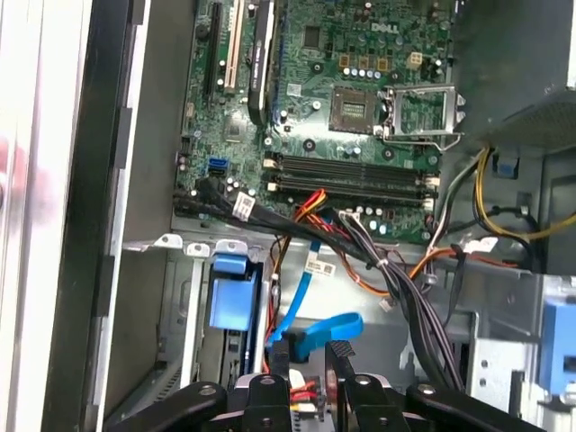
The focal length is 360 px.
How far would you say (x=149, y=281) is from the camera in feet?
0.988

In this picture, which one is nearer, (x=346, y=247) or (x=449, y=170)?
(x=346, y=247)

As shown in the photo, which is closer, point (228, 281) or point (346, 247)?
point (228, 281)

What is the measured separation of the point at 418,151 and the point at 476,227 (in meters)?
0.093

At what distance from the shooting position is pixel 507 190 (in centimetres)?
35.0

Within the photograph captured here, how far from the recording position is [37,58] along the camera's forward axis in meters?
0.355

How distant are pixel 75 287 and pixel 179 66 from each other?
214 millimetres

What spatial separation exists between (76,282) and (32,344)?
0.249m

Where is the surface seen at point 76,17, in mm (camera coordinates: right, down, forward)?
(-211, -205, 357)

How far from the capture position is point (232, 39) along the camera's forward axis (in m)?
0.326

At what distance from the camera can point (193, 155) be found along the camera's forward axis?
335 mm

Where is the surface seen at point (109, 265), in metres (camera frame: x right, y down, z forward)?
(-0.090, 0.024, 0.182)

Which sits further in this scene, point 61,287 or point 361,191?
point 361,191

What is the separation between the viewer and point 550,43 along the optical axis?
218 millimetres

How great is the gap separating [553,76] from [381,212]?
0.158 metres

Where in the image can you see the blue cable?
(310, 328)

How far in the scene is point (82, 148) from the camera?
0.581 feet

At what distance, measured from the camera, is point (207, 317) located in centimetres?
19.8
